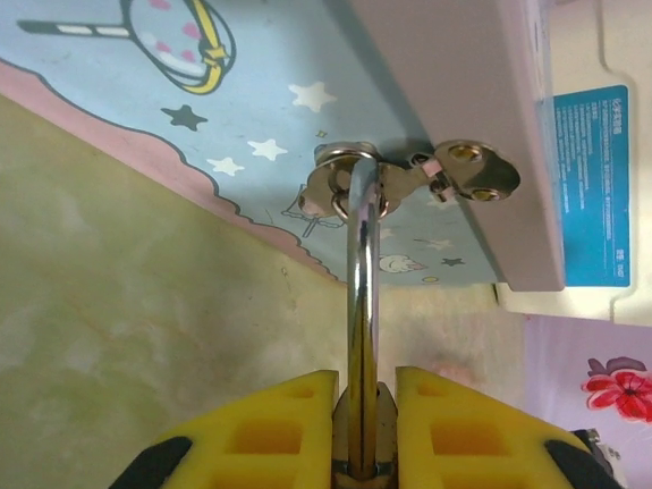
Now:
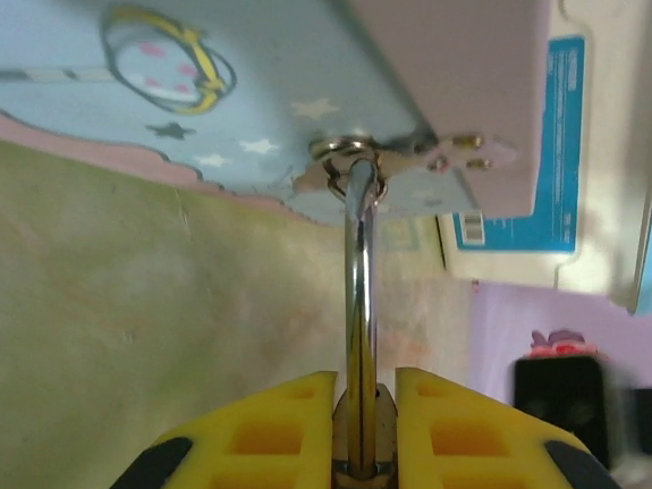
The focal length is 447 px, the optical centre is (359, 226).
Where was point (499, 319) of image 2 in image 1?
[554, 349]
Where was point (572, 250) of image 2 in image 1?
[627, 284]
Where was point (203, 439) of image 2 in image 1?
on the gripper
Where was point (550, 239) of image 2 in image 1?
[604, 275]
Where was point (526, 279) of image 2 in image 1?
[581, 313]
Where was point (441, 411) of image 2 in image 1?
on the gripper
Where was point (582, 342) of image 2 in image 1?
[643, 370]
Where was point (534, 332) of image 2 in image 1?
[591, 360]
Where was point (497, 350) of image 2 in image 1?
[553, 381]
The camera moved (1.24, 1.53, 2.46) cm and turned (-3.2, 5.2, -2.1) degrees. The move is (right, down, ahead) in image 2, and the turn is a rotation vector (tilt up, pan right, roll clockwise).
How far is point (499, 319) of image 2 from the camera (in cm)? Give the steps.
In image 1: (554, 349)
Lens distortion: small
Corrected for the turn = (554, 349) rotated by (3.2, -5.2, 2.1) degrees = (501, 325)
Shift in y = 325 - 319 = 6 px, too small to triangulate
Depth by eye: about 69.3 cm
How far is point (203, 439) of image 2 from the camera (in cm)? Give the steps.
In image 1: it moves with the camera, so can't triangulate
Depth by eye: about 6.4 cm
